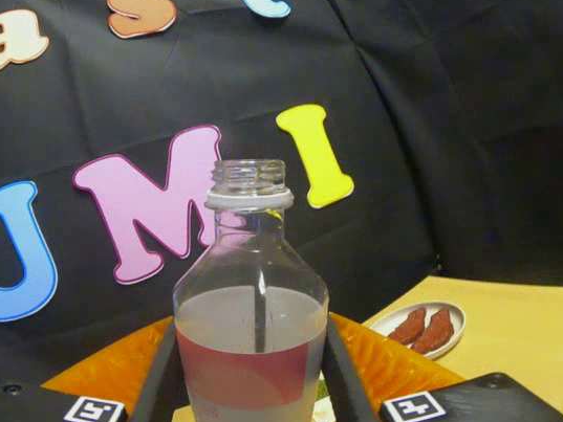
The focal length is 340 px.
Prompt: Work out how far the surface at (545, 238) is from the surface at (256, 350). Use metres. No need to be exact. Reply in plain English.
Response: The distance separating the surface at (545, 238) and the surface at (256, 350) is roughly 1.05 m.

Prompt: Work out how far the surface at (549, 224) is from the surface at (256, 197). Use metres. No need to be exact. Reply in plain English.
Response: The distance separating the surface at (549, 224) and the surface at (256, 197) is roughly 1.03 m.

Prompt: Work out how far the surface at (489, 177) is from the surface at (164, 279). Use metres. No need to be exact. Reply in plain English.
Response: The distance separating the surface at (489, 177) and the surface at (164, 279) is roughly 0.93 m.

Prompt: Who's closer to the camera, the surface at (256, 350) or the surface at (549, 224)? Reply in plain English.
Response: Comparing the surface at (256, 350) with the surface at (549, 224), the nearer to the camera is the surface at (256, 350).

